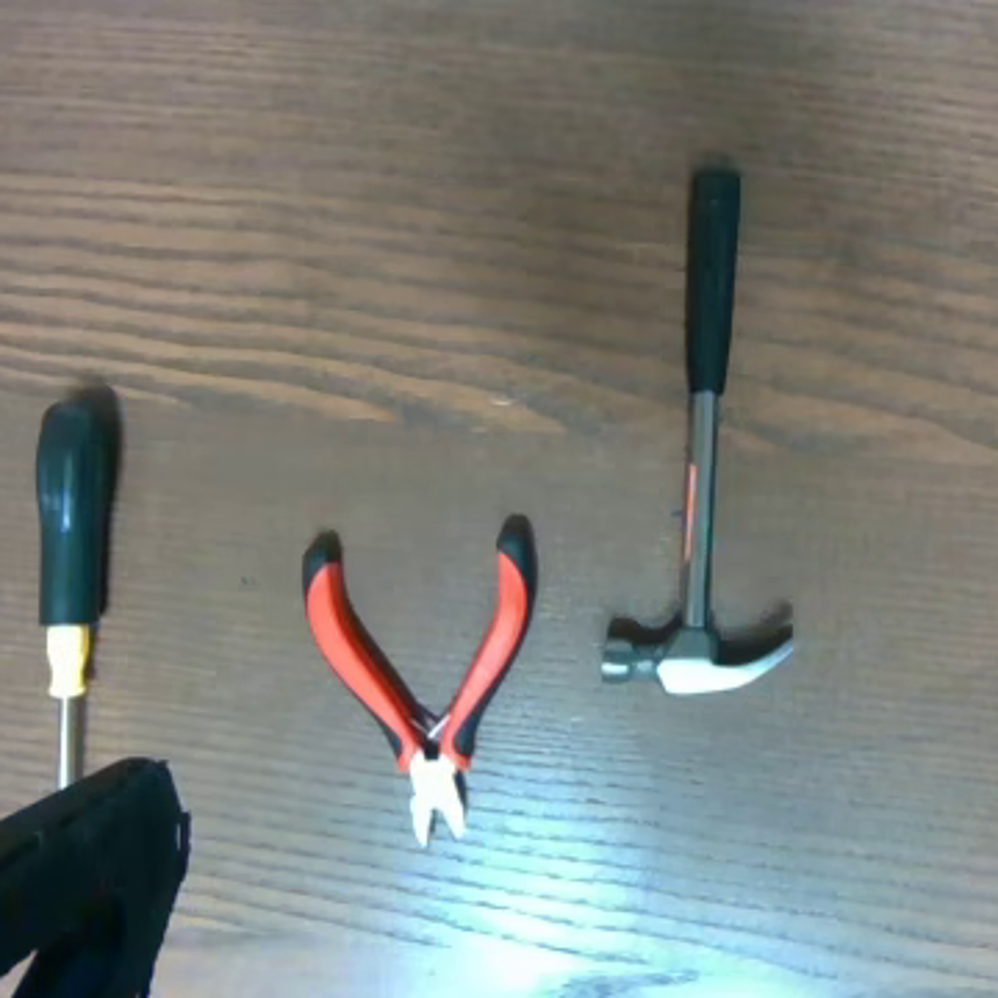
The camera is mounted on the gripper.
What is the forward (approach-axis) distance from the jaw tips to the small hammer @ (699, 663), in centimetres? I'd say 17.7 centimetres.
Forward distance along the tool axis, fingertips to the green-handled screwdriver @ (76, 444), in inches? Around 8.1 inches forward.
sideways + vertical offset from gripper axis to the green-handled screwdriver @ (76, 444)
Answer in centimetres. You'd move 18.3 centimetres to the left and 4.4 centimetres down.
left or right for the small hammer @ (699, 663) Should be right.
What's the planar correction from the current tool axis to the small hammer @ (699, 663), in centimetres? The in-plane displacement from the gripper axis to the small hammer @ (699, 663) amounts to 2.7 centimetres to the right and 11.1 centimetres down.
